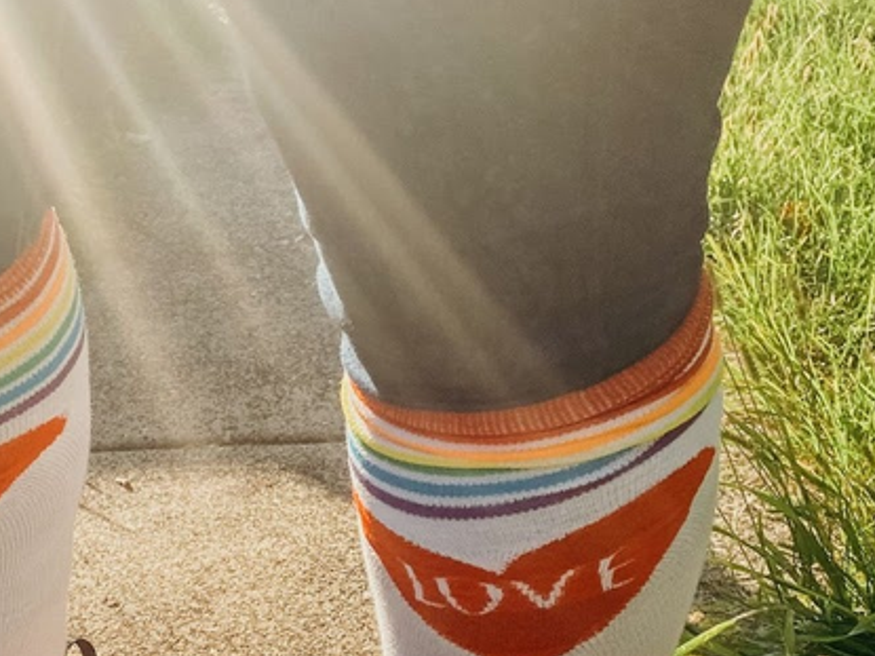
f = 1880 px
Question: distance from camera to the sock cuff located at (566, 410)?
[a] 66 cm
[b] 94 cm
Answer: a

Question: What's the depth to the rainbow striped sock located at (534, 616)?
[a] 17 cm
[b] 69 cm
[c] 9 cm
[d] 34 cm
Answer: b

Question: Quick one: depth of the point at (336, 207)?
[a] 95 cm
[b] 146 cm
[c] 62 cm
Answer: c

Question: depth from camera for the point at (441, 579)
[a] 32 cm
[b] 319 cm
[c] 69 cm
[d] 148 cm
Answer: c

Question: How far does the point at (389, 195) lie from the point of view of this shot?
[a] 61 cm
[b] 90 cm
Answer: a

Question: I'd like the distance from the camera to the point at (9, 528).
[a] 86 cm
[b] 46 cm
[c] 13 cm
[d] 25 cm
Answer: a

